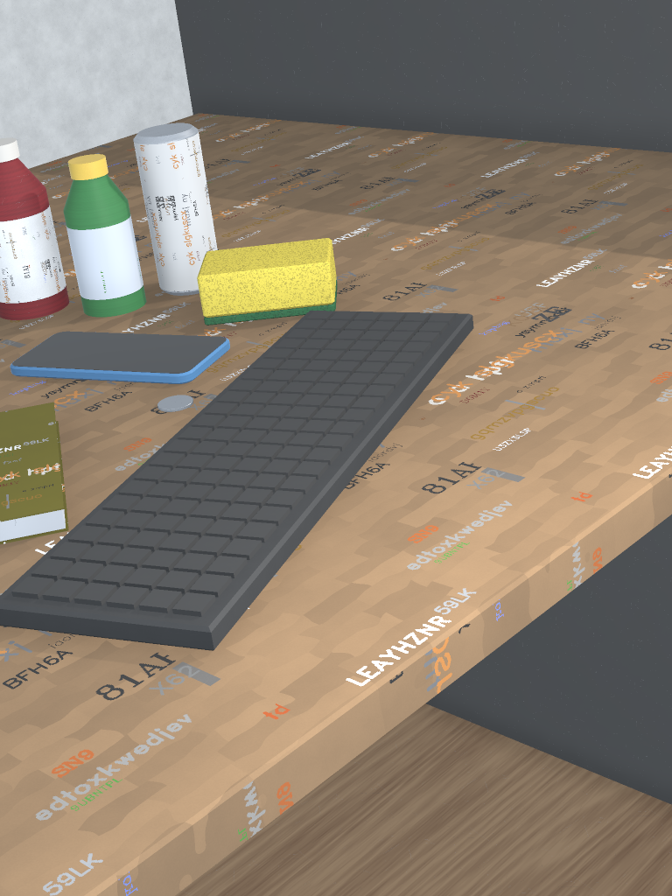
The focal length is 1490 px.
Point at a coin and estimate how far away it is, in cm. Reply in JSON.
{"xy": [175, 403], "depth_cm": 102.3}
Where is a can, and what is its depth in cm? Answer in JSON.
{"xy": [176, 204], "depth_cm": 120.7}
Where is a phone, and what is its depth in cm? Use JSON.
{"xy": [122, 357], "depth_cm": 110.2}
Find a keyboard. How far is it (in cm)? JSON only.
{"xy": [236, 485], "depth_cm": 85.9}
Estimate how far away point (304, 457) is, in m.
0.886
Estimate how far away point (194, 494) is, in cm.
85.4
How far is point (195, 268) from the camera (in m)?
1.231
